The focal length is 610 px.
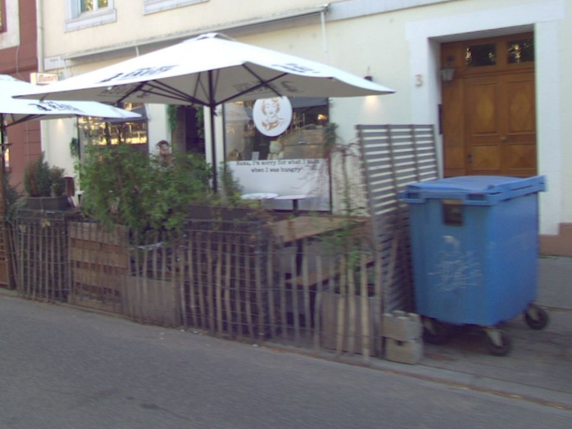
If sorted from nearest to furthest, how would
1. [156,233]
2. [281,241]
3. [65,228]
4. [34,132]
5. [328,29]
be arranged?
[281,241] → [156,233] → [65,228] → [328,29] → [34,132]

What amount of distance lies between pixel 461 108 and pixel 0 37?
10662 mm

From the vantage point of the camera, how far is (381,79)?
367 inches

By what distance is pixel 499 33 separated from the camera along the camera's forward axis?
8.91 meters

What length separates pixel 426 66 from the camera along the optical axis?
8.97 m

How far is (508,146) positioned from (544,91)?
1.13 metres

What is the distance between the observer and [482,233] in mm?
4834

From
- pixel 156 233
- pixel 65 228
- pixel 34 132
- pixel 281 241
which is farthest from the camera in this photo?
pixel 34 132

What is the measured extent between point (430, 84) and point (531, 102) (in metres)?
1.39

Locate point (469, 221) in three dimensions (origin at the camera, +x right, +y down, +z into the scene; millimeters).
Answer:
(1344, 40, 4836)

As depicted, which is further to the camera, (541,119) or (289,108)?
(289,108)

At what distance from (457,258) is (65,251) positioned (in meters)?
4.15

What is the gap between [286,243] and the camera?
5163 mm

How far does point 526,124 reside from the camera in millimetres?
9097

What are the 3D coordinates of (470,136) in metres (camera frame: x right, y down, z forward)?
(2.67, -1.12, 9.43)

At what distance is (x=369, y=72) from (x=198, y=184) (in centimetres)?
439

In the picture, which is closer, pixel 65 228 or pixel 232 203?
pixel 232 203

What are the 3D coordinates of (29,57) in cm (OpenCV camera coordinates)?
(-587, -349, 1319)

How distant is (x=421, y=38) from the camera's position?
8.98m

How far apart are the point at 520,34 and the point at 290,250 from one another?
5.62 metres

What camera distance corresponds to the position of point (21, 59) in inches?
524

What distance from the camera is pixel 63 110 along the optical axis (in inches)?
362
